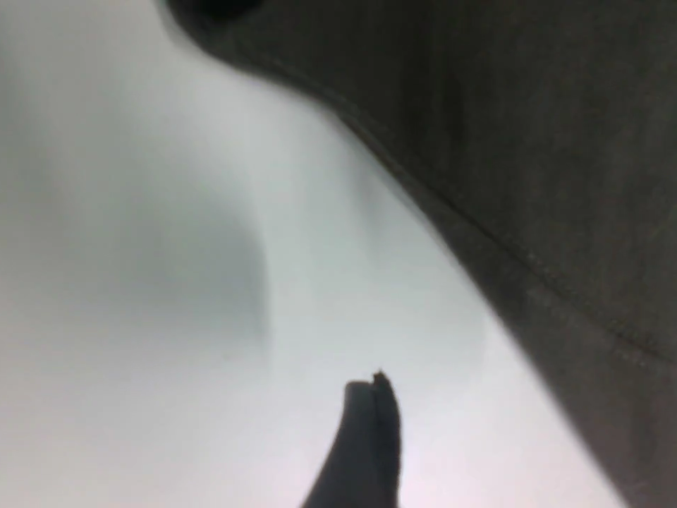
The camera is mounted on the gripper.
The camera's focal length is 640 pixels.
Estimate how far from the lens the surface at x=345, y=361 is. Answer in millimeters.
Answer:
Approximately 162mm.
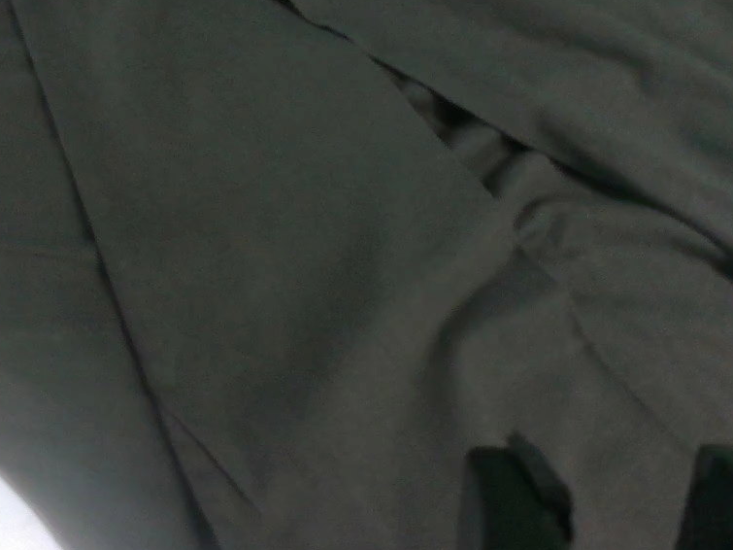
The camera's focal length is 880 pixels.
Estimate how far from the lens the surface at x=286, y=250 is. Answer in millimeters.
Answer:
Approximately 388mm.
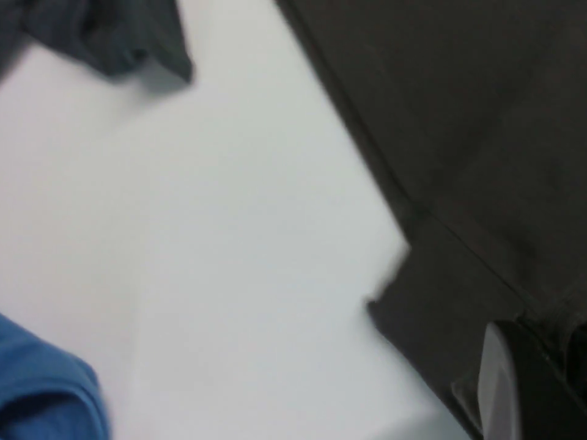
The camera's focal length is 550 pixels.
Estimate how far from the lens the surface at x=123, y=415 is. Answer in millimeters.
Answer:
Approximately 276mm.
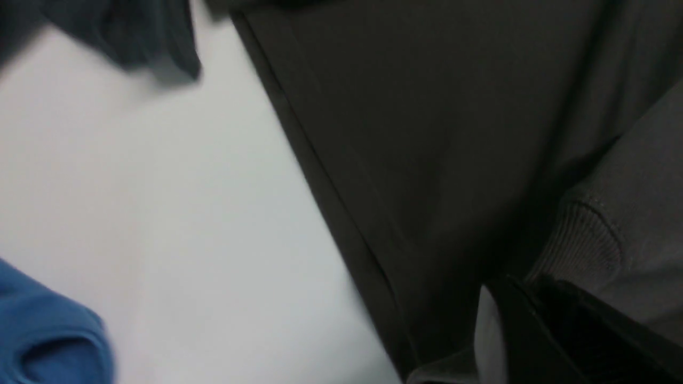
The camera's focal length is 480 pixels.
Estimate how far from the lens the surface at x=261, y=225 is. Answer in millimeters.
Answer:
Approximately 293mm.
